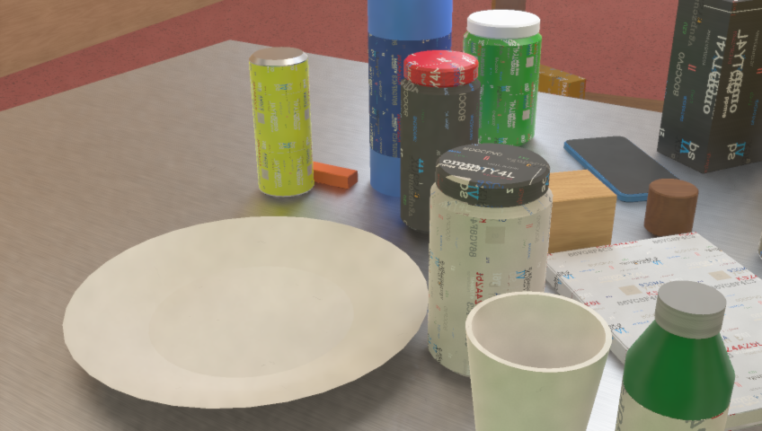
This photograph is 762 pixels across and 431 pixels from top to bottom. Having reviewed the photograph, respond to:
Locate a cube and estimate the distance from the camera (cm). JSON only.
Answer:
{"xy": [580, 211], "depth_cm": 66.1}

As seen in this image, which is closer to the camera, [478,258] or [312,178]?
[478,258]

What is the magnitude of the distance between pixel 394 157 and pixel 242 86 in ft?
1.34

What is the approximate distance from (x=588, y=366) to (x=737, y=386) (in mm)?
165

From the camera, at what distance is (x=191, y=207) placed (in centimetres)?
77.4

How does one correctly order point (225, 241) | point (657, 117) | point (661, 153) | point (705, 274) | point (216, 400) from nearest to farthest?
point (216, 400)
point (705, 274)
point (225, 241)
point (661, 153)
point (657, 117)

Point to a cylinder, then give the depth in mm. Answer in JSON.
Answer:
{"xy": [670, 207], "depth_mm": 699}

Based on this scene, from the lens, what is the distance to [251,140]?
93.1 cm

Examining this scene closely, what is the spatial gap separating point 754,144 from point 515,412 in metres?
0.56

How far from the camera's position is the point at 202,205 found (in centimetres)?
77.9

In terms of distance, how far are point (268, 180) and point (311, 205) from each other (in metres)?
0.05

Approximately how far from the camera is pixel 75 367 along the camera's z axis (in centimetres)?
55.2

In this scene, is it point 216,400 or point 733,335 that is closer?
point 216,400

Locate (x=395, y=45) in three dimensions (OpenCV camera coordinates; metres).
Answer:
(0.013, -0.148, 0.729)

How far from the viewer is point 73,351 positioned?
530 millimetres

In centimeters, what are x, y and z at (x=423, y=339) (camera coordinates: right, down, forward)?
(3.0, 8.6, 57.8)

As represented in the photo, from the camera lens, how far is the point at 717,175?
0.83 meters

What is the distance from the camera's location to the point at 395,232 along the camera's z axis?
2.382 ft

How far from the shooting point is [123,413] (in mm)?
510
